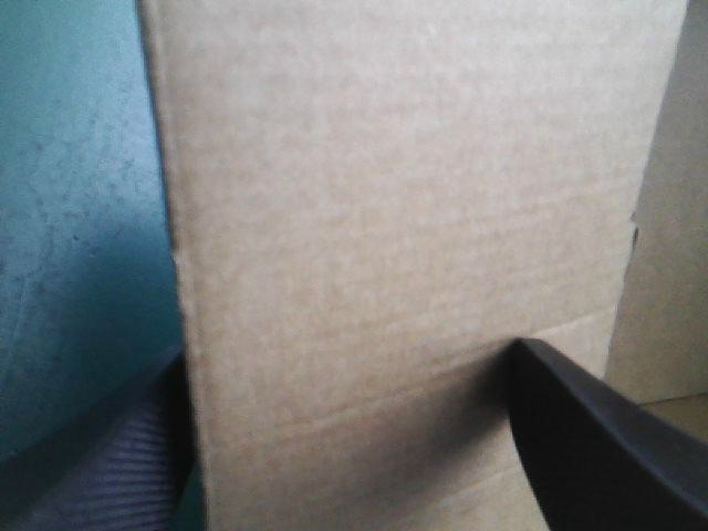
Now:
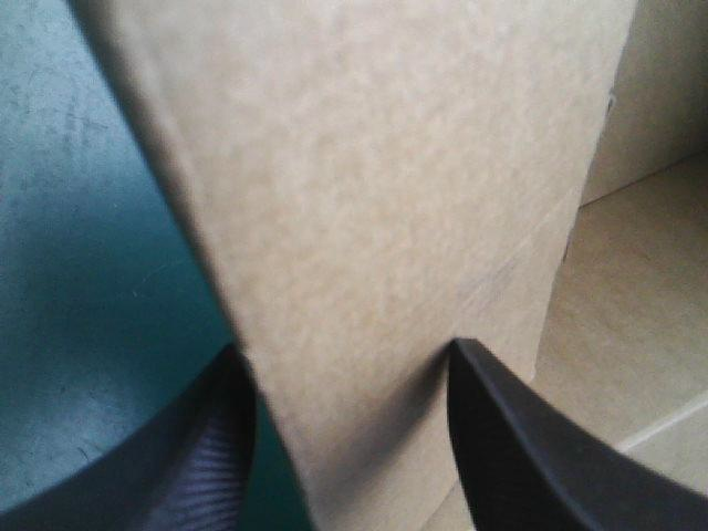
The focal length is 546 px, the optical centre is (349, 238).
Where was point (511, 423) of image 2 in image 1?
on the gripper
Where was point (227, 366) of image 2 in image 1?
on the gripper
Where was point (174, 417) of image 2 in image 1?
on the gripper
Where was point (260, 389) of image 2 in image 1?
on the gripper
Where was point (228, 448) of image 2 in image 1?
on the gripper
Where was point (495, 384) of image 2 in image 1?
on the gripper
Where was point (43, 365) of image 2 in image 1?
out of view
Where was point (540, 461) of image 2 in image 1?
on the gripper
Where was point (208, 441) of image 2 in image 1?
on the gripper
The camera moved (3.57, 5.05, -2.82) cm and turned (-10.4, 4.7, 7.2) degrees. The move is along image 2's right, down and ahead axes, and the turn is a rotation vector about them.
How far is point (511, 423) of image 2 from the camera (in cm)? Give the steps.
In image 1: it moves with the camera, so can't triangulate
Depth ≈ 8.3 cm
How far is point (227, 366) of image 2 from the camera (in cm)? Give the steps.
In image 1: it moves with the camera, so can't triangulate
Depth ≈ 10.3 cm
